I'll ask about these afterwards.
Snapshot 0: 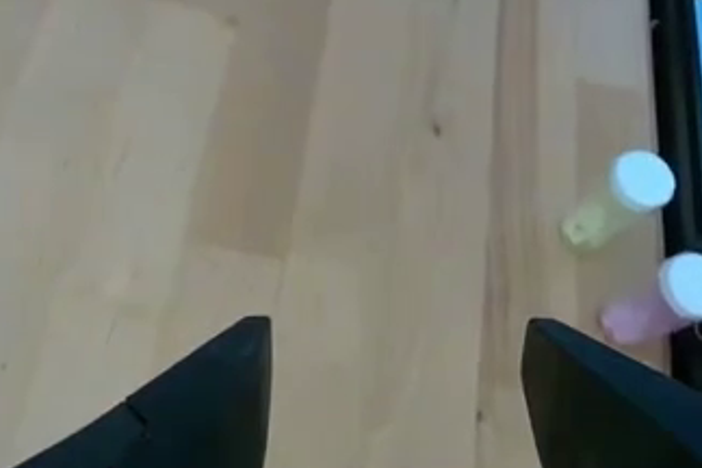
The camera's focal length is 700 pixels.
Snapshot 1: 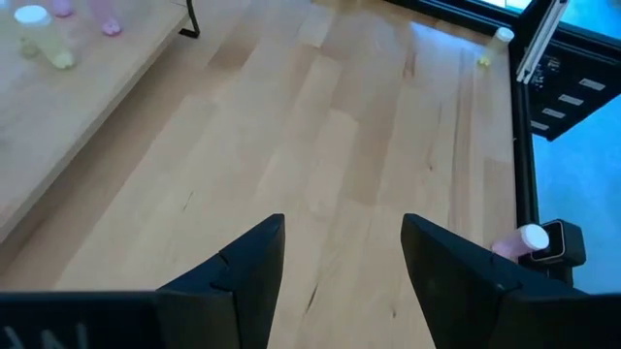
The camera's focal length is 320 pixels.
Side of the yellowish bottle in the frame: left.
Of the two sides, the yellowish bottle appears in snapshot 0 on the right.
